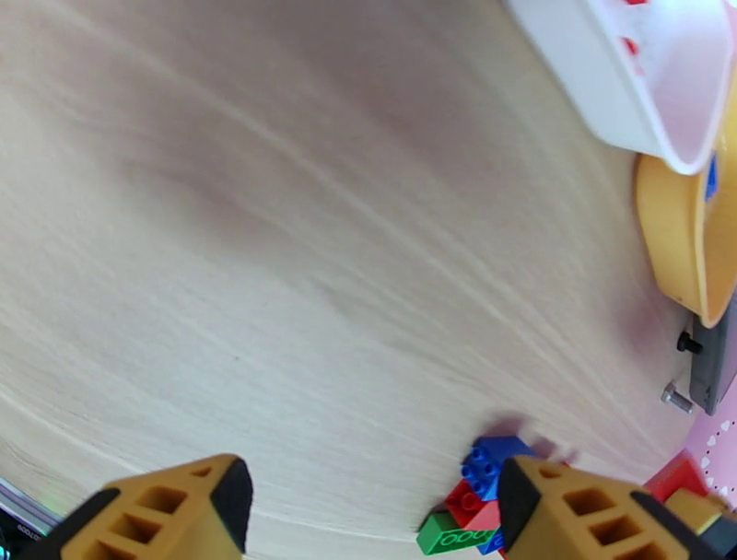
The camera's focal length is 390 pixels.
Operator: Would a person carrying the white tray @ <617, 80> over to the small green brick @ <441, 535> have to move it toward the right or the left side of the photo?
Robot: Left.
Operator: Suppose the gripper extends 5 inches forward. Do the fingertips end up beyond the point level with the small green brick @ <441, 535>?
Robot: Yes.
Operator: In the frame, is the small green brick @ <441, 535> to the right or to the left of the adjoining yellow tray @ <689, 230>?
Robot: Left.
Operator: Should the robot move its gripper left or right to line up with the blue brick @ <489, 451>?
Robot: Right.
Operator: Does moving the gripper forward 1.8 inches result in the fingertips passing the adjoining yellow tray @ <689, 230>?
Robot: No.
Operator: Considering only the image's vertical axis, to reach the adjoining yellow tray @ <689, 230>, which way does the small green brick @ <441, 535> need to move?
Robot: Up.
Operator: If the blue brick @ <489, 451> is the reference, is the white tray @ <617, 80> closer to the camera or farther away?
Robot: Closer.
